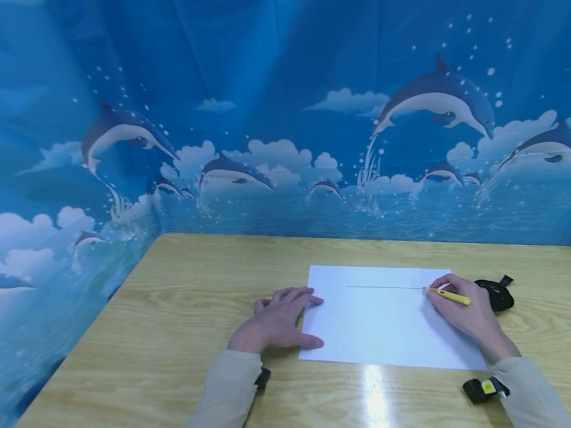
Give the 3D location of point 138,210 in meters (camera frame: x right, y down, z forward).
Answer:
(-0.310, -0.009, 0.637)

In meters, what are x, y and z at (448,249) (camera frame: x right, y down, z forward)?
(0.366, 0.088, 0.602)

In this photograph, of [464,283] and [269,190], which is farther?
[269,190]

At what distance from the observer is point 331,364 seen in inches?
17.83

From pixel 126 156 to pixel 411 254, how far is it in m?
0.637

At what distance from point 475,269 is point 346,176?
34.1cm

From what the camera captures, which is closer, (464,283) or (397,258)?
(464,283)

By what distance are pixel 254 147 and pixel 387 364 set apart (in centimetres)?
46.7

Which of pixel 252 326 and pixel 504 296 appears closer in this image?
pixel 252 326

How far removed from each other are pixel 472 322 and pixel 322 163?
0.384 meters

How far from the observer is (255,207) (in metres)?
0.651

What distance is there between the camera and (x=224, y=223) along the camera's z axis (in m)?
0.703

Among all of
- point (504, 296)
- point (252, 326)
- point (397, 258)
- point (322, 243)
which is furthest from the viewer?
point (322, 243)

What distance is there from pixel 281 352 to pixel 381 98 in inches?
19.28

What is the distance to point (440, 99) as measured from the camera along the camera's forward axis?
42.3cm

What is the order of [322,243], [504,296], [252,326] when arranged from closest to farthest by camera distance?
[252,326] → [504,296] → [322,243]

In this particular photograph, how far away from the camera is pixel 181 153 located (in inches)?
23.29

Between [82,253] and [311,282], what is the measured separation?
0.430m

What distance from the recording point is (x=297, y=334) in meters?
0.456

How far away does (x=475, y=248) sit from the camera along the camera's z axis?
588 millimetres

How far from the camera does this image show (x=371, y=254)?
2.033 ft

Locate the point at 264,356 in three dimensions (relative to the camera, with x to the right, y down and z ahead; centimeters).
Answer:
(-3.4, 26.4, 47.7)

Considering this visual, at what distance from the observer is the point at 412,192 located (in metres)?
0.545
